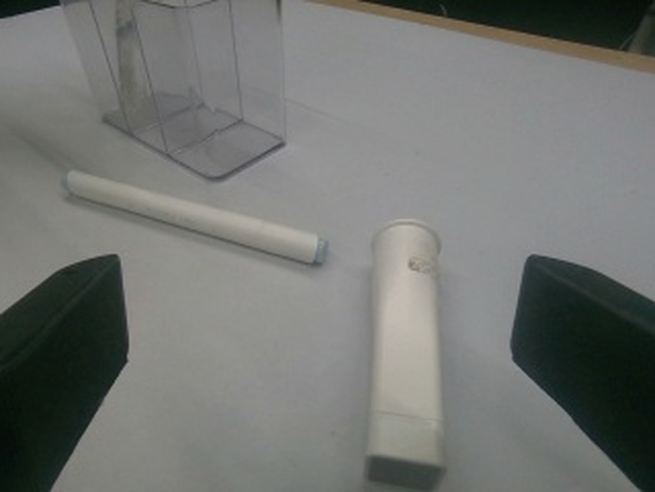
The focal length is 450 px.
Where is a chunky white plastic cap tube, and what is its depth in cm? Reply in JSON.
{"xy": [406, 433], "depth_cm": 11.4}
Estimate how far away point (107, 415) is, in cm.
14.4
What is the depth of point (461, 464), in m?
0.13
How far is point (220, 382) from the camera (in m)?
0.15
